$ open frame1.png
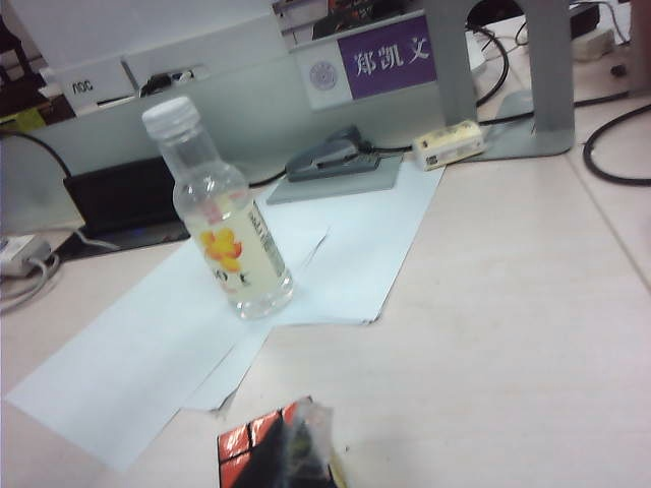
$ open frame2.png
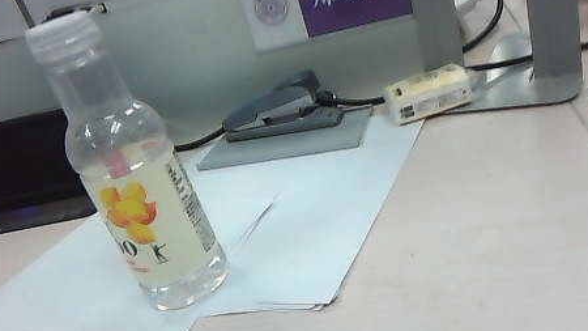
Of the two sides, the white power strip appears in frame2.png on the right.
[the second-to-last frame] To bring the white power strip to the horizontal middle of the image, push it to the right.
